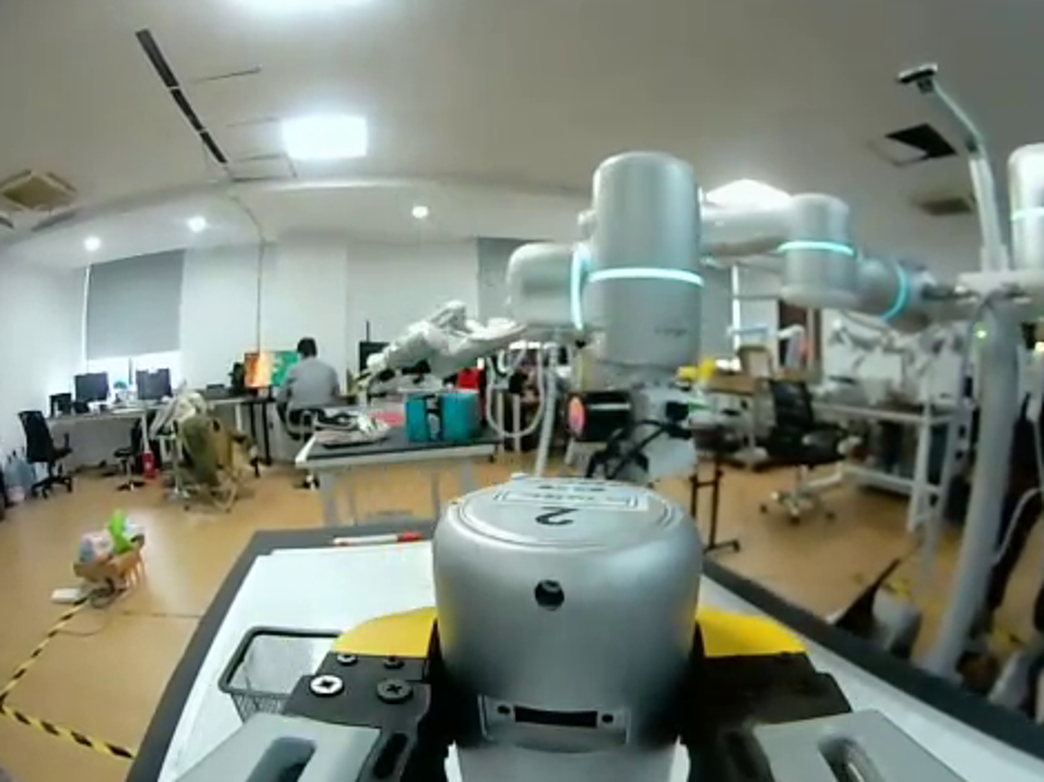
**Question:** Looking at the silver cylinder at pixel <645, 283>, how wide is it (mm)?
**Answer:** 91

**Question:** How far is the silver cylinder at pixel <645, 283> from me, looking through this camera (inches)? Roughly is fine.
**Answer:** 14

